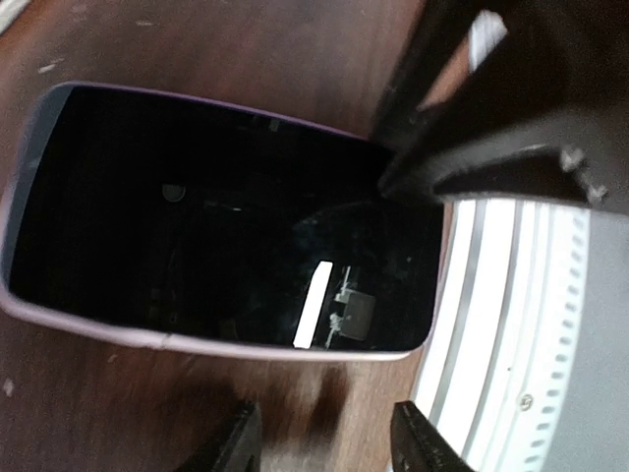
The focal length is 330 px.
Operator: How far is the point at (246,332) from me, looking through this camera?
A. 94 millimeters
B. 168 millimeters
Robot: A
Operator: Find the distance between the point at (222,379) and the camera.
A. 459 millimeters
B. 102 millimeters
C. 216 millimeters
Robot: B
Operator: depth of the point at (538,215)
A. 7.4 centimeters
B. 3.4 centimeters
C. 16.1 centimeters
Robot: C
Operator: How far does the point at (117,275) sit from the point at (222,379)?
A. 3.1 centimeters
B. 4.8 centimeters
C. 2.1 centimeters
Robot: B
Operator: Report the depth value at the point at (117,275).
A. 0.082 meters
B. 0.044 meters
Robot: A
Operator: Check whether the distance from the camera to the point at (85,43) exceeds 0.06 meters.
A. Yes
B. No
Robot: A
